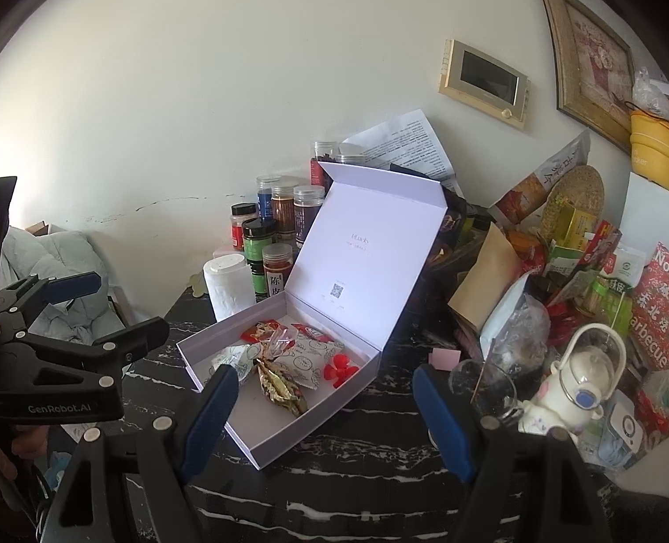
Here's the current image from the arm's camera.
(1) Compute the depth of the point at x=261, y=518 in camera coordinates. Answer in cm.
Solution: 19.9
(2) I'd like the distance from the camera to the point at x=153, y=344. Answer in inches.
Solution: 5.0
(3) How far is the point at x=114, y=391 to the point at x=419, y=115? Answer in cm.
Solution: 64.3
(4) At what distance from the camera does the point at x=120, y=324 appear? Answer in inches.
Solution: 29.6
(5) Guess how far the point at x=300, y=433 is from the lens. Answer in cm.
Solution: 29.1
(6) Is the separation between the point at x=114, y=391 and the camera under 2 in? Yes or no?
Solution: No.
